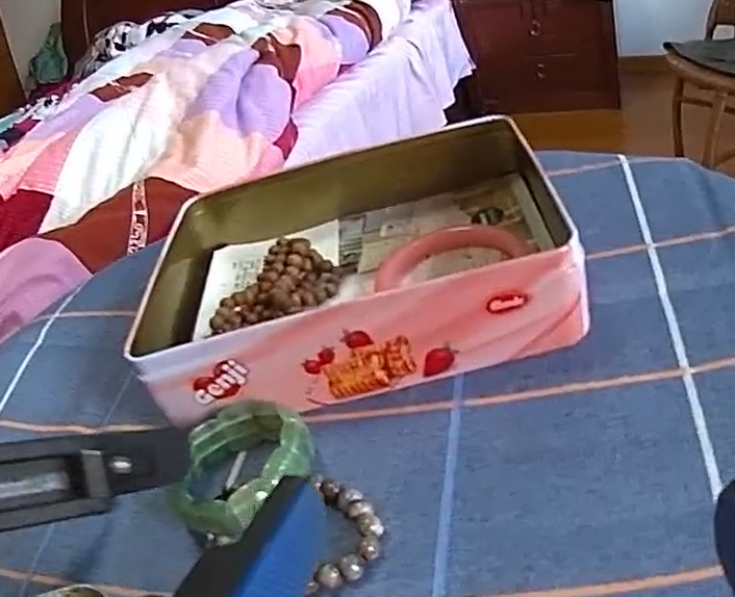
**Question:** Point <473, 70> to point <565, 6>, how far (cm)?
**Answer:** 39.8 centimeters

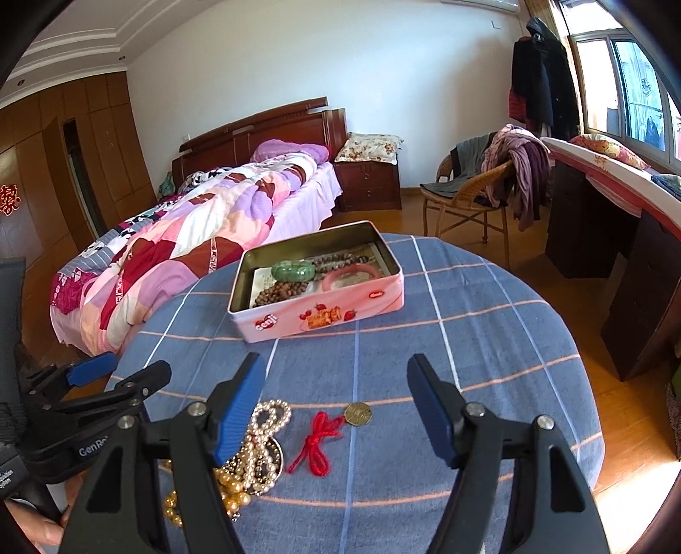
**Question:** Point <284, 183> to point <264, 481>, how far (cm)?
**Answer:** 135.9 centimeters

